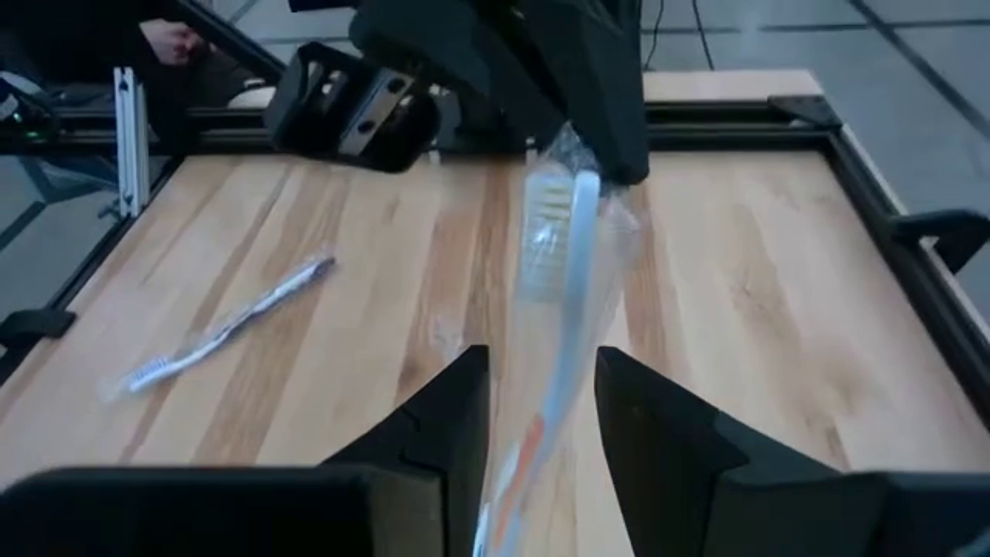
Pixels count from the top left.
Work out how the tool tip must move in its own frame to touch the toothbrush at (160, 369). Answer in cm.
Travel 27.4 cm to the left, 14.7 cm down and 24.4 cm forward.
